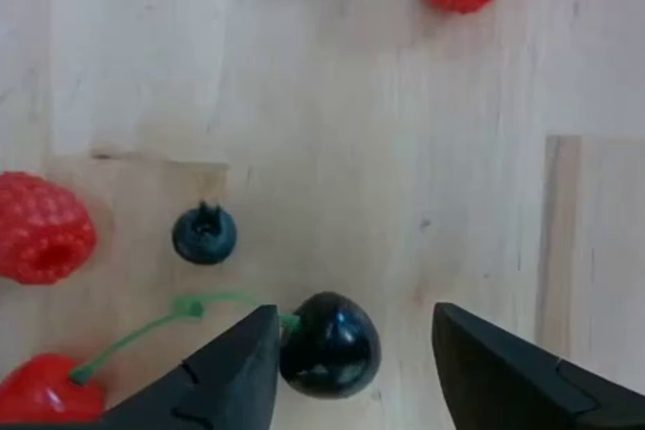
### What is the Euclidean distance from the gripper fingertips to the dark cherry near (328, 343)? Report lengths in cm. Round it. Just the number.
1

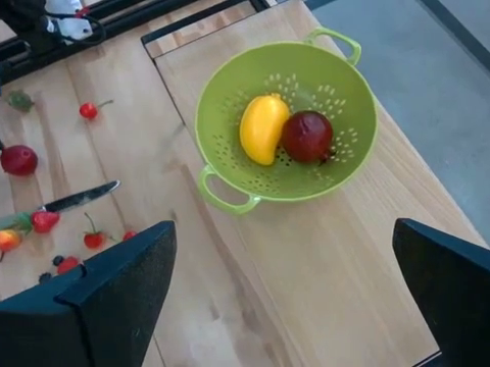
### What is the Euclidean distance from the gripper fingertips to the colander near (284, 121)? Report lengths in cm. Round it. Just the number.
22

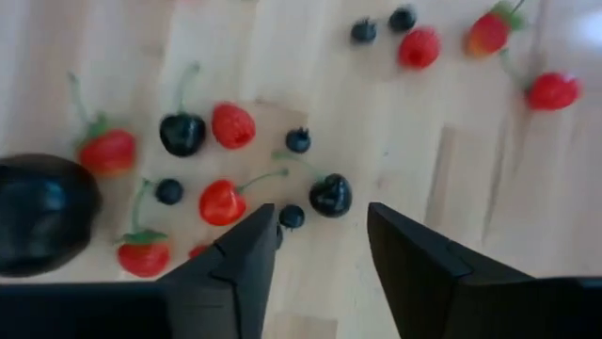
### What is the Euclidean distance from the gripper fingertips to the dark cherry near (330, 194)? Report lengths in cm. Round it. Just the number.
7

